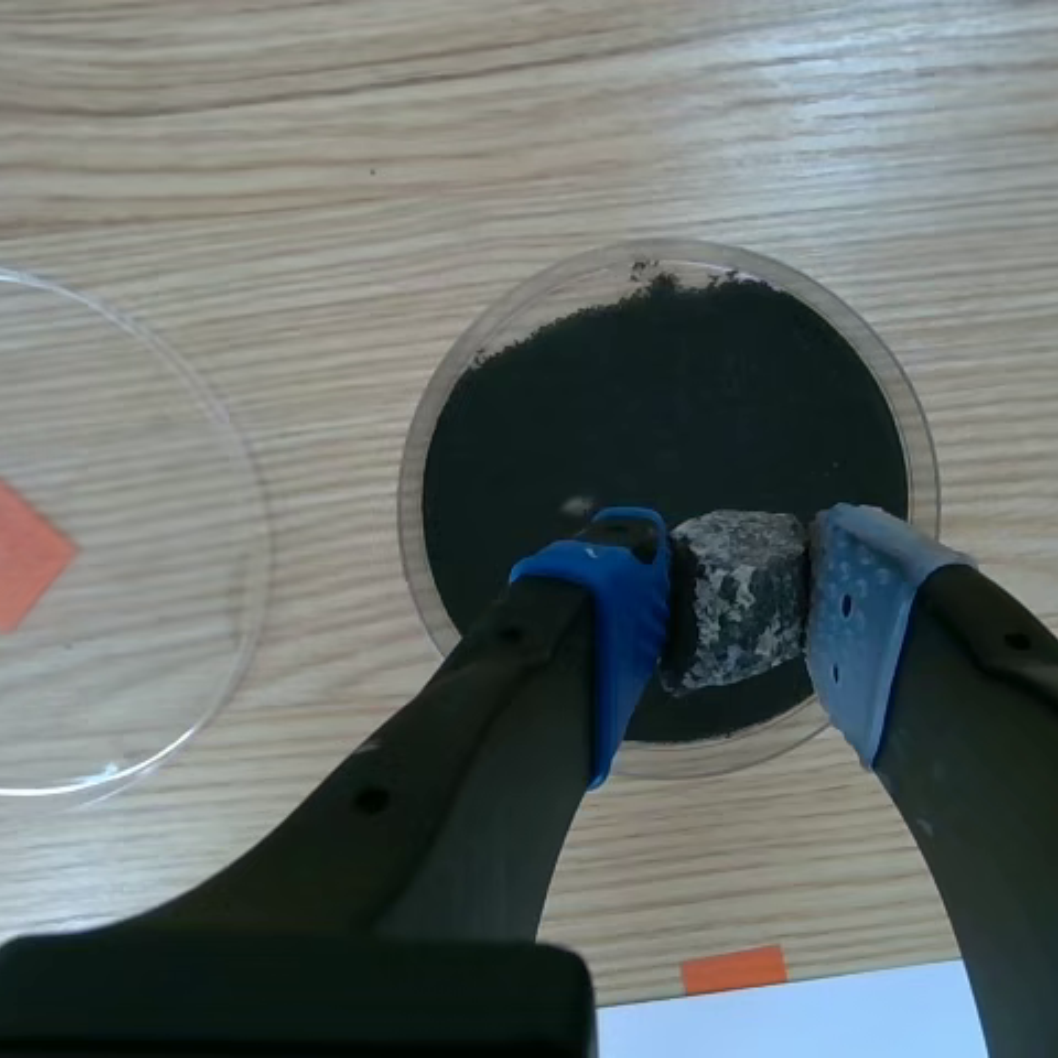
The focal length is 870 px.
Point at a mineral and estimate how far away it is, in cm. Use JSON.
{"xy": [739, 598], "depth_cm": 13.9}
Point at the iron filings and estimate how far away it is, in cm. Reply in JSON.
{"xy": [653, 430], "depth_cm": 15.8}
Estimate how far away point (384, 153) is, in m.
0.152
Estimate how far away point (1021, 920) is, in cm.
9.4
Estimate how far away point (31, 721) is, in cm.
16.1
